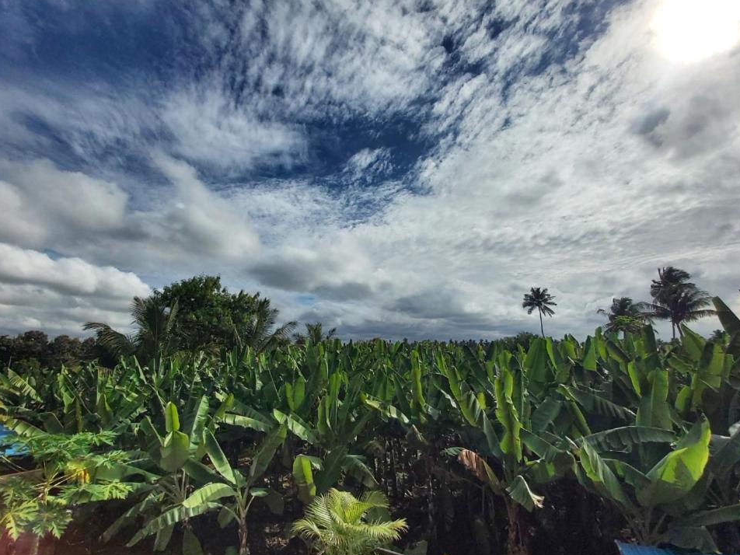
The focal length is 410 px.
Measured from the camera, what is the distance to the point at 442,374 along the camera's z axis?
344 inches

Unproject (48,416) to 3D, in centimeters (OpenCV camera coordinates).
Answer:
(-632, 274, 816)

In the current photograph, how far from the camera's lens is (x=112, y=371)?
17.8 m

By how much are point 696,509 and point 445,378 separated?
13.8 ft

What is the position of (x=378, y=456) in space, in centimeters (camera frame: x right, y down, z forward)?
(18, 412, 957)

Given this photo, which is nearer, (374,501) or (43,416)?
(374,501)

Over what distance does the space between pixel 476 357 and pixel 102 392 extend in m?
8.06

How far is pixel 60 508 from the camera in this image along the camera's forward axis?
212 inches

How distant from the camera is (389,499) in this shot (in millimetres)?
10067

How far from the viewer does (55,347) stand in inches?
1976

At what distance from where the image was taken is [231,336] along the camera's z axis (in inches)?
1221

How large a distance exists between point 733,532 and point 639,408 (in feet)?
6.54

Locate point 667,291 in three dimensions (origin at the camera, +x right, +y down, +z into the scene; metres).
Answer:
(34.44, 1.74, 48.01)

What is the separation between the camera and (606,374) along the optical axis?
9.94 metres

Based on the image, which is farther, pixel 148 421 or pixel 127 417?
pixel 127 417

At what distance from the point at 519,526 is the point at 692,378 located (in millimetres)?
3514

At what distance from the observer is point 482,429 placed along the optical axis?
6.96 meters

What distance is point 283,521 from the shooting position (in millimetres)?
9756

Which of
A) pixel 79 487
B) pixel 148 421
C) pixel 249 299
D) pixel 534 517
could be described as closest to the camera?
pixel 79 487

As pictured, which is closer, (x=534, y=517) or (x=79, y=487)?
(x=79, y=487)

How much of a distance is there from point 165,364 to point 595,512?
14.8 meters

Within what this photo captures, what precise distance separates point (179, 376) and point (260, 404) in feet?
15.2

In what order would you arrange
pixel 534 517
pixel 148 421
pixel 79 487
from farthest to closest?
pixel 534 517
pixel 148 421
pixel 79 487
